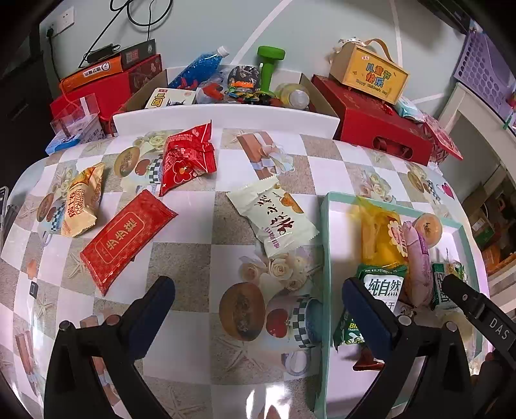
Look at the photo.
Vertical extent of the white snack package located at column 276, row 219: 19 mm.
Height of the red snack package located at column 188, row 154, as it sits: 57 mm.
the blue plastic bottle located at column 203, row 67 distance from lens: 376 mm.
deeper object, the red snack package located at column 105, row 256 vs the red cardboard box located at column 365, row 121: The red cardboard box.
